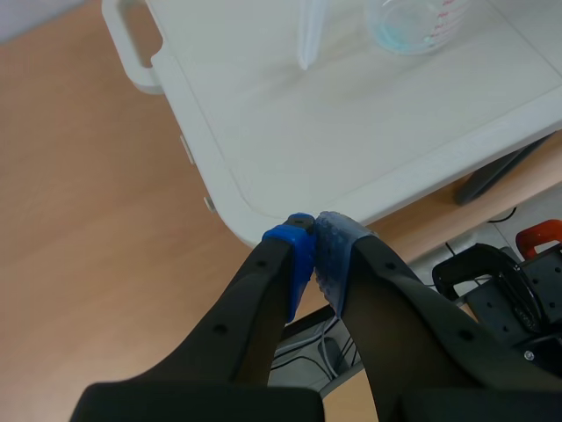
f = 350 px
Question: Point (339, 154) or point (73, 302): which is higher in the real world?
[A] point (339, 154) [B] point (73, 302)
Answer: [A]

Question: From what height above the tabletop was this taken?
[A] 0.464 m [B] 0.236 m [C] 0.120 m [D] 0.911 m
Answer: [A]

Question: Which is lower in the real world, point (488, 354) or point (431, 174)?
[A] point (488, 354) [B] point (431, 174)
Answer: [B]

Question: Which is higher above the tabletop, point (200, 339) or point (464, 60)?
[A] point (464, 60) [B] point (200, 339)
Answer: [B]

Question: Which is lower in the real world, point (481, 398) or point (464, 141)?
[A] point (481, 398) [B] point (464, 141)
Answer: [B]

